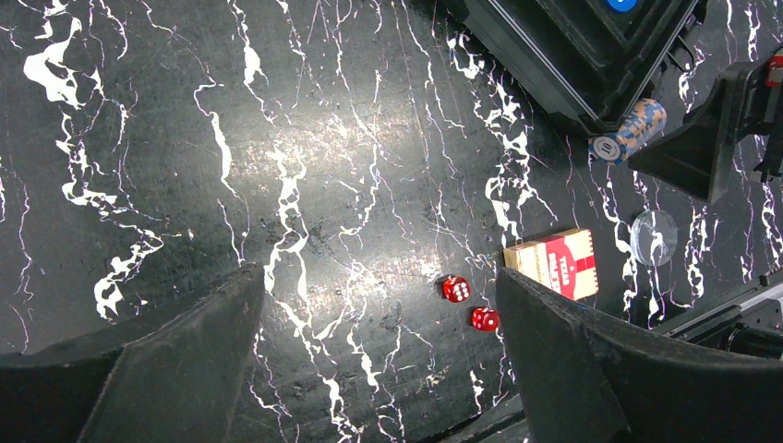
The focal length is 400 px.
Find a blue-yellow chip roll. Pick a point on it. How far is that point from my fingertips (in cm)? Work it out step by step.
Where the fingertips would meet: at (377, 273), depth ≈ 14.9 cm
Blue-yellow chip roll: at (612, 147), depth ≈ 38.8 cm
Forward = object depth - fingertip depth = 38.8 - 14.9 = 23.9 cm
Right of the fingertips ≈ 22.6 cm
Down from the fingertips ≈ -9.4 cm
Total distance = √(forward² + right² + down²) = √(23.9² + 22.6² + (-9.4)²) = 34.2 cm
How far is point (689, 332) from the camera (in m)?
0.478
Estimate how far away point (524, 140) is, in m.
0.385
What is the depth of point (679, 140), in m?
0.306
